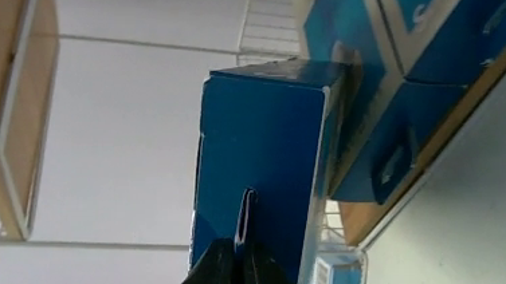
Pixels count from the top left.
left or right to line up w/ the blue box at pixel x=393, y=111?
Right for the blue box at pixel x=393, y=111.
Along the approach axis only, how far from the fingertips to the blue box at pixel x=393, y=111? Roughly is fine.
112 millimeters in the pointing direction.
